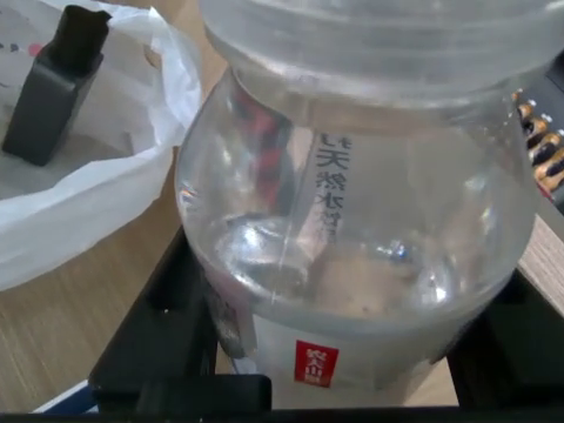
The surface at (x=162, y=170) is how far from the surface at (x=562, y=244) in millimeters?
270 mm
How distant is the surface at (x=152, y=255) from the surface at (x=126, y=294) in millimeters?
44 mm
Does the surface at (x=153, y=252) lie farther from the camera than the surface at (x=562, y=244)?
Yep
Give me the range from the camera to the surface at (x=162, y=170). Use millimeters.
302 mm
